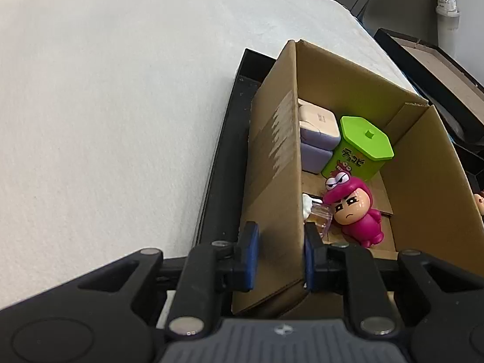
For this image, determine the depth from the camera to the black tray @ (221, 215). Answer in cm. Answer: 22.4 centimetres.
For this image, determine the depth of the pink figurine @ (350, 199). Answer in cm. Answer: 24.5 centimetres.
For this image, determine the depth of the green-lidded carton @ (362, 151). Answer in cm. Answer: 26.4 centimetres.
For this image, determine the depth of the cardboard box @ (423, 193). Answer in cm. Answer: 26.8 centimetres.
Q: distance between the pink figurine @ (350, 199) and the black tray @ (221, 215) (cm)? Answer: 9.7 centimetres.
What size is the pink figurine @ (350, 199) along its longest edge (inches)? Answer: 2.5 inches.
